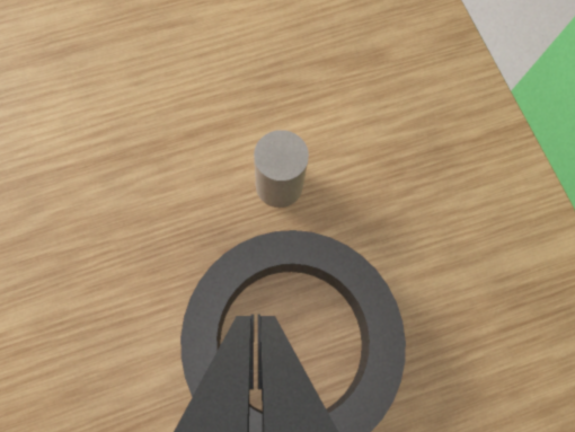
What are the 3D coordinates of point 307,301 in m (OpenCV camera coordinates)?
(0.011, 0.047, 0.296)

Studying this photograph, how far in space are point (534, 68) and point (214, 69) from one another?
2.140 feet

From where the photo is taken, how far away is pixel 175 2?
0.349 meters

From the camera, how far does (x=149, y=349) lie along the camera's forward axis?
28.5cm

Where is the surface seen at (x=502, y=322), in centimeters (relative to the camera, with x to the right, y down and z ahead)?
(11.7, 5.8, 29.7)

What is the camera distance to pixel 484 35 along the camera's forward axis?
1.226 m

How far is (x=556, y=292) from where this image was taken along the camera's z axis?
0.994 ft

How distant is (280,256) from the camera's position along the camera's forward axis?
0.278 meters

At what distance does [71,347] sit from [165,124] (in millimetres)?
139

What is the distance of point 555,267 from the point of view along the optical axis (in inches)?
12.09

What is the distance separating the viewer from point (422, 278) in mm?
302

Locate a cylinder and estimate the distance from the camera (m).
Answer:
(280,167), 0.269 m

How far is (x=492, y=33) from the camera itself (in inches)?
48.36

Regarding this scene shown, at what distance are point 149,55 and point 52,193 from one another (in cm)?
10.7
